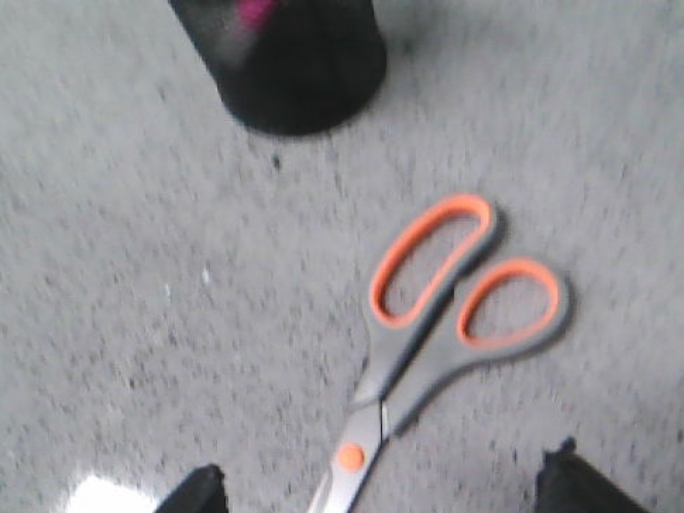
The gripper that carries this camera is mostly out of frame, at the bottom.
**Would the gripper have to move left or right to meet the scissors @ (420,345)?**
right

**By how much should the gripper move forward to bring its tips level with the scissors @ (420,345) (mm)? Number only.**
152

